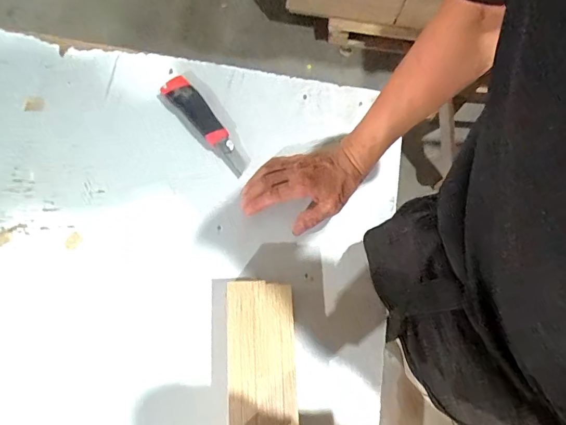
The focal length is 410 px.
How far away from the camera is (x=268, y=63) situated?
1.735 meters

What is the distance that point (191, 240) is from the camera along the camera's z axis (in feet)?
1.784

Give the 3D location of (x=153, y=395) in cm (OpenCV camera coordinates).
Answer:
(-15.3, 21.6, 48.0)

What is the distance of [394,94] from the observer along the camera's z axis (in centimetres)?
47.3

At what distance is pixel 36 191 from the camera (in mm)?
557

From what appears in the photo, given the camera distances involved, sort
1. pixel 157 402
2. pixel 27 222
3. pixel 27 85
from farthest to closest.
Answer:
pixel 27 85 > pixel 27 222 > pixel 157 402

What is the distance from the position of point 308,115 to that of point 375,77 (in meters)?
1.290

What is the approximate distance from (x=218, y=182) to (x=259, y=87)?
0.557ft

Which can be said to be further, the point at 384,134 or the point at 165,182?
the point at 165,182

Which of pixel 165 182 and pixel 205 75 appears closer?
pixel 165 182

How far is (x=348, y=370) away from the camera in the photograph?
510mm

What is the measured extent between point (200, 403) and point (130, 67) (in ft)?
1.604

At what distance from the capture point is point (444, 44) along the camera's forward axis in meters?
0.426

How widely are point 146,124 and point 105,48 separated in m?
0.153

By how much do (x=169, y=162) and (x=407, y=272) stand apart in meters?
0.354

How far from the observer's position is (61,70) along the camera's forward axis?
0.620 m

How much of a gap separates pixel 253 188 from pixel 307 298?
163mm

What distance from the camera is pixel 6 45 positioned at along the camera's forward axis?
616 millimetres

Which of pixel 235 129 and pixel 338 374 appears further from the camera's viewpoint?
pixel 235 129

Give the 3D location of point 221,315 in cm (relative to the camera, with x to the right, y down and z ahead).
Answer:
(-8.0, 13.4, 52.9)

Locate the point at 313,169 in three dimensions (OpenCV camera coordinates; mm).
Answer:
(40, -55, 524)

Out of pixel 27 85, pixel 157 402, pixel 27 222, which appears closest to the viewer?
pixel 157 402

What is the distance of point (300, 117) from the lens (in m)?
0.621
